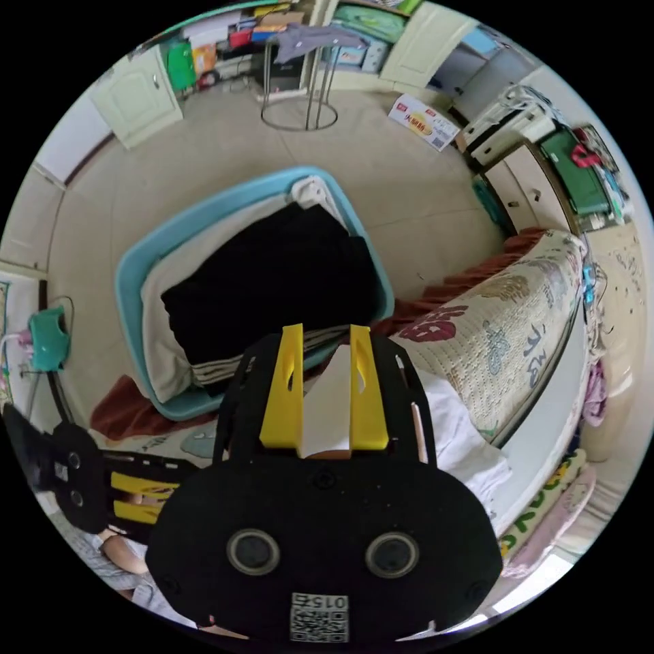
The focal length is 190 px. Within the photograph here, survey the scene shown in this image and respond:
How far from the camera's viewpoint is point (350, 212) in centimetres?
30.6

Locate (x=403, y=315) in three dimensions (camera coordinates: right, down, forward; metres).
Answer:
(0.168, -0.031, 0.387)

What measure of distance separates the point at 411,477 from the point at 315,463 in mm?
29

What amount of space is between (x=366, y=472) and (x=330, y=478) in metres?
0.011

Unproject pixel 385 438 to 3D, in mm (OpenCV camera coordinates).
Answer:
(21, 38, 59)

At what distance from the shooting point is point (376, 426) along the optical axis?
6.3 cm

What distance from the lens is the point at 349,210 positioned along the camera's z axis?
12.04 inches

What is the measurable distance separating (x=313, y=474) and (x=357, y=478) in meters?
0.013

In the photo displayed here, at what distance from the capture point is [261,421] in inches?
2.54

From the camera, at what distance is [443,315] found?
24.6cm

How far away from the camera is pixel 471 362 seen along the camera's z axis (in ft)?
0.610

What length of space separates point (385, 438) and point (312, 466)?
1.10 inches

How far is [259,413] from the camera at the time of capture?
0.068 m

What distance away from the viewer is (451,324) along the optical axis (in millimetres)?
221

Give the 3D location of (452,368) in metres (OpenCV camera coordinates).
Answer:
(0.140, 0.042, 0.181)

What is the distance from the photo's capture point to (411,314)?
1.283 ft
